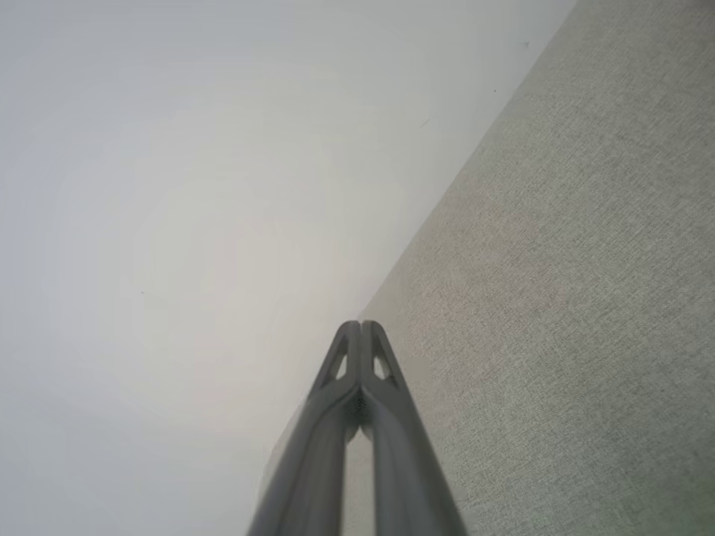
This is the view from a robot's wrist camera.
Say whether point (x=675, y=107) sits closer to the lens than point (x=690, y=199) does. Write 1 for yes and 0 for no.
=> 0
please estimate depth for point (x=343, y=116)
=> 52.2 centimetres
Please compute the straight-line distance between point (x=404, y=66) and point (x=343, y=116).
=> 10.5 centimetres
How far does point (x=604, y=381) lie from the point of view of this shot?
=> 16.5 centimetres
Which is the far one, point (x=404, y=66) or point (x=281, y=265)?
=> point (x=281, y=265)
